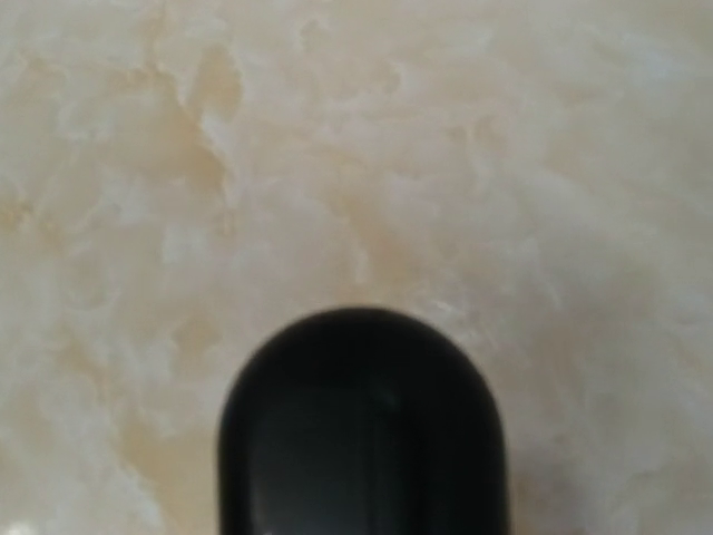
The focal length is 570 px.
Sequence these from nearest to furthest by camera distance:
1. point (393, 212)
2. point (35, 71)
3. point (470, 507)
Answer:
point (470, 507) → point (393, 212) → point (35, 71)

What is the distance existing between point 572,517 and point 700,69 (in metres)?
0.117

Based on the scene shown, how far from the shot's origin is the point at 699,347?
0.111 meters

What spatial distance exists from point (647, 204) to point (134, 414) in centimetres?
13.0

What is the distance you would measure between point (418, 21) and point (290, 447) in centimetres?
12.5

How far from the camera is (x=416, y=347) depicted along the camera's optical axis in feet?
0.248

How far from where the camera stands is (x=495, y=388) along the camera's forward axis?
0.382 feet

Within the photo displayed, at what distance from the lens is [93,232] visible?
14.6 cm

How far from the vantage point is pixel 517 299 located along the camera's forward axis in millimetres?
122

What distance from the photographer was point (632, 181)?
126mm

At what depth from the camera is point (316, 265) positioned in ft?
0.433

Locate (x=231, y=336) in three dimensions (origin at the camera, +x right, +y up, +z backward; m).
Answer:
(-0.028, -0.016, -0.130)

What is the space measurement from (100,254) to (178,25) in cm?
7.7

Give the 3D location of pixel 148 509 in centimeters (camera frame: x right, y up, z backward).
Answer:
(-4.6, -5.5, -11.9)

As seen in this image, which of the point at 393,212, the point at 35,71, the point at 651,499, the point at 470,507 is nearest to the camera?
the point at 470,507

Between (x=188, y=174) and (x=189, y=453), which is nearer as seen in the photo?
(x=189, y=453)

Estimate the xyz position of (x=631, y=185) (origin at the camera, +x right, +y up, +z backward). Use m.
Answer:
(0.066, 0.019, -0.126)

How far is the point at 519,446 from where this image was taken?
0.111m

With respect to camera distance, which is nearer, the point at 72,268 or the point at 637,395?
the point at 637,395

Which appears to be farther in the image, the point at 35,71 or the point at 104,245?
the point at 35,71

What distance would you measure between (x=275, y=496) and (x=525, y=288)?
0.248 ft

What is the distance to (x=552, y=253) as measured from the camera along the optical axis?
0.124m

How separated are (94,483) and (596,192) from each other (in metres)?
0.137
